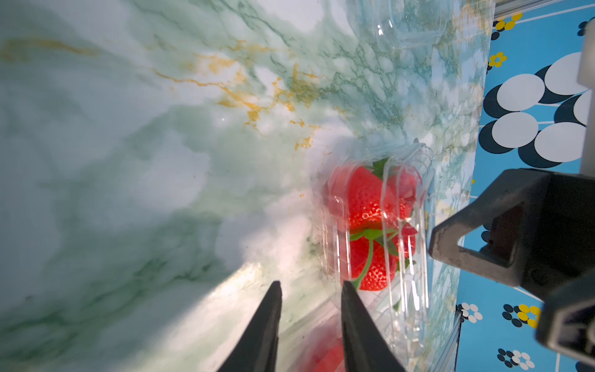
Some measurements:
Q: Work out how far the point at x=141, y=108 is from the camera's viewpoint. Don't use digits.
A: Seven centimetres.
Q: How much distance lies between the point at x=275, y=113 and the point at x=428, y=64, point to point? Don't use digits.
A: Twenty-two centimetres.
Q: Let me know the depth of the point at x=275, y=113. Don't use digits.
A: Eleven centimetres.
